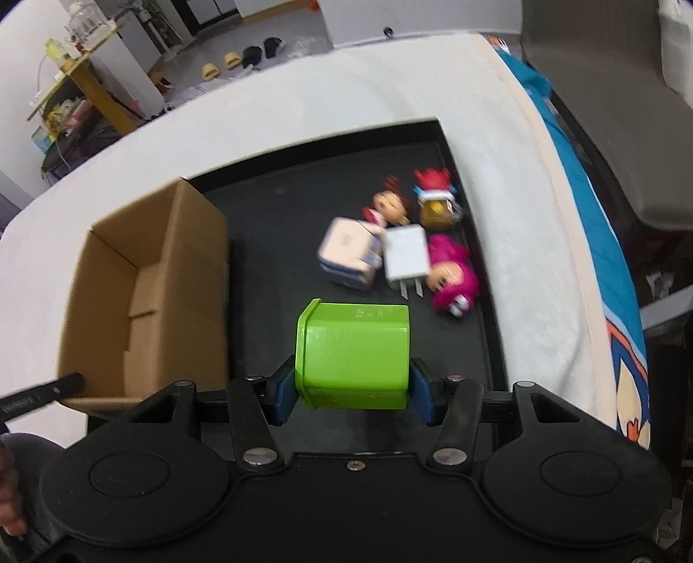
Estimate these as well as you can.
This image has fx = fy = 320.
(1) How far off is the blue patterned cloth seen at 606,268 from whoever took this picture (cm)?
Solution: 23 cm.
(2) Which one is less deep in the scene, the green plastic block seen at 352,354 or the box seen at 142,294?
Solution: The green plastic block.
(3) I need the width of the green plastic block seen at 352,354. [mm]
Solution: 43 mm.
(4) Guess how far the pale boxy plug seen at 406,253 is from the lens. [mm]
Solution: 262 mm.
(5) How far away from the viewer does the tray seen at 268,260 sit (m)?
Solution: 0.31 m.
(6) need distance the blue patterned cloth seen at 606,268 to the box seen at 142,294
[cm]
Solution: 47 cm.
